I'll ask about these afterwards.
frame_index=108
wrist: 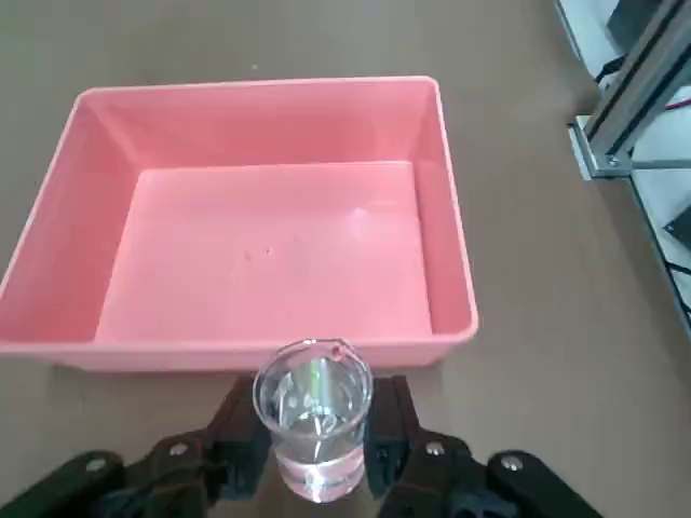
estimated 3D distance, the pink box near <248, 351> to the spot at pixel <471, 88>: 41.7 cm.
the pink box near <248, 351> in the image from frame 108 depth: 27.4 cm.
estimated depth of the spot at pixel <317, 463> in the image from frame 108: 12.6 cm.
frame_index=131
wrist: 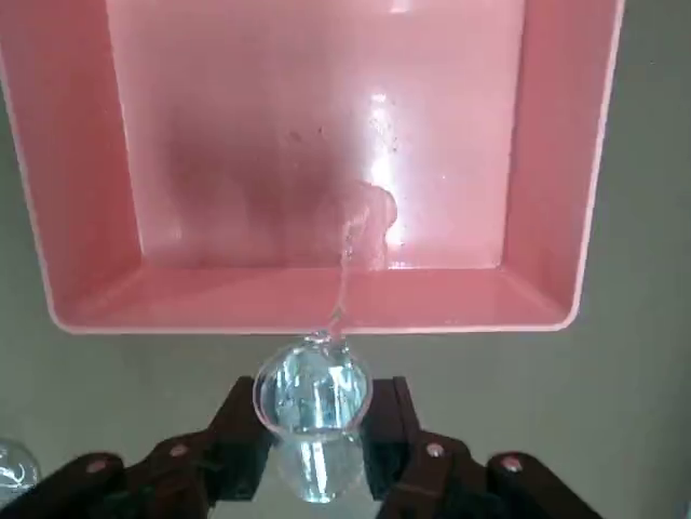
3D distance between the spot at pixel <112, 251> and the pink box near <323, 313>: 16.5 cm.
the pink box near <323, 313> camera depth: 27.4 cm.
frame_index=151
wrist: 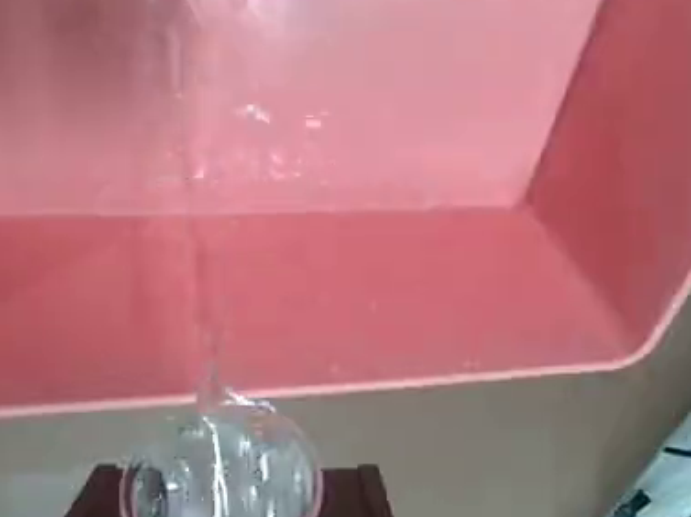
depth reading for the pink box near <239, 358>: 26.5 cm.
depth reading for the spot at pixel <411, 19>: 28.6 cm.
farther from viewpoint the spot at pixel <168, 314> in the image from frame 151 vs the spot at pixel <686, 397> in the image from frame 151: The spot at pixel <686, 397> in the image from frame 151.
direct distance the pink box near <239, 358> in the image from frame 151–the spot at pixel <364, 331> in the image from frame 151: 5.3 cm.
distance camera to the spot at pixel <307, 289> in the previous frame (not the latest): 31.2 cm.
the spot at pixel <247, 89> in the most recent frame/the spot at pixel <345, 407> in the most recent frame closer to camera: The spot at pixel <247, 89> in the most recent frame.
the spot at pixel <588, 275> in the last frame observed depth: 32.6 cm.
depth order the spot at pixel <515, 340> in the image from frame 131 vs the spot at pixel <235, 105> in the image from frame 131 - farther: The spot at pixel <515, 340> in the image from frame 131.
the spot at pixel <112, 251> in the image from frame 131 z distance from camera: 30.4 cm.
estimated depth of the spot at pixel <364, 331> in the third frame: 28.8 cm.
